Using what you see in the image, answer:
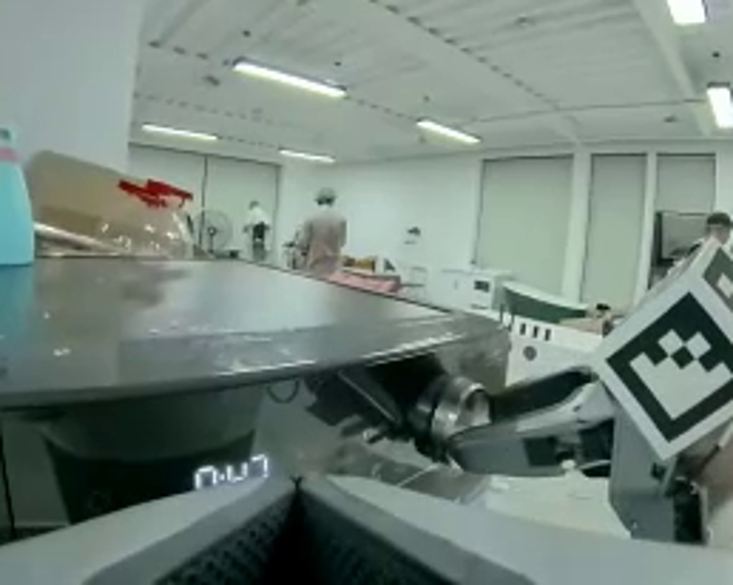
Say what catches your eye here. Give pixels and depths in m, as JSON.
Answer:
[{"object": "dial", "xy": [464, 416], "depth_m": 0.303}]

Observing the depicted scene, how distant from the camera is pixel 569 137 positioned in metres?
5.004

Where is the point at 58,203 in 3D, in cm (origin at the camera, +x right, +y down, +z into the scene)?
(-97.6, -28.2, 113.4)

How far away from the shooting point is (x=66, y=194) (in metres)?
1.173

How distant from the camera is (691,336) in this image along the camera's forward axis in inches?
6.72

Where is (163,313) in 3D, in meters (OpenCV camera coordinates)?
(-0.150, 0.017, 0.295)

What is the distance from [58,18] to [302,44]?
269.5cm

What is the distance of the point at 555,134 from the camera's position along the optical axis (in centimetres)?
511.6

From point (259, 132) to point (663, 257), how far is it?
5536mm

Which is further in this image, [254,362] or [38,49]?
[38,49]

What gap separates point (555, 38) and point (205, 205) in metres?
5.313

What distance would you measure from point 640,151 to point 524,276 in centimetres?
218.6

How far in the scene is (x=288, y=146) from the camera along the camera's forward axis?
215.09 inches

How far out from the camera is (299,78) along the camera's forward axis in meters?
3.636

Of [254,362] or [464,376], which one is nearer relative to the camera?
[254,362]

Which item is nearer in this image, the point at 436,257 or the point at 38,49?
the point at 38,49

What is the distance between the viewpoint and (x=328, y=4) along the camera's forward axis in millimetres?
2637

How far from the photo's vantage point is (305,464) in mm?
223
